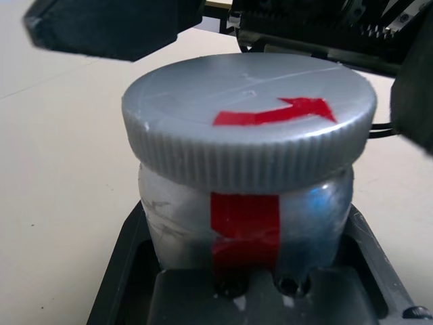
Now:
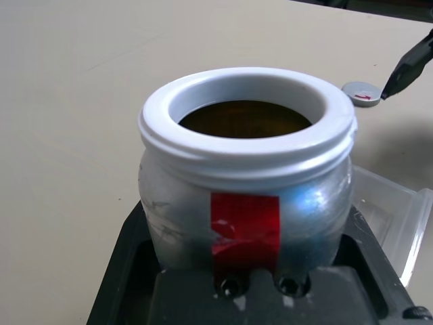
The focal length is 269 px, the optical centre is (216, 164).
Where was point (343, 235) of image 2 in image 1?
on the gripper
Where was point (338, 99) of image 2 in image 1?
moved
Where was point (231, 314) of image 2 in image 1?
on the gripper
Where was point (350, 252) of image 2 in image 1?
on the gripper
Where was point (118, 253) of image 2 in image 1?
on the gripper
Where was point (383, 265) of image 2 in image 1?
on the gripper
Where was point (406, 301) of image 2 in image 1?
on the gripper
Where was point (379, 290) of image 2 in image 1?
on the gripper
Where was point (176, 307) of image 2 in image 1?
on the gripper
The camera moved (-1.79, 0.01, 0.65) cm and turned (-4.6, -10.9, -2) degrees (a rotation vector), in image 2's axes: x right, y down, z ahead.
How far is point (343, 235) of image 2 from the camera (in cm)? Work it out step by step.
In image 1: it moves with the camera, so can't triangulate
Depth by eye ≈ 7.9 cm
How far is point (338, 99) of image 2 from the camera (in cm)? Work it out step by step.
In image 1: it moved, so can't triangulate
Depth by eye ≈ 7.2 cm
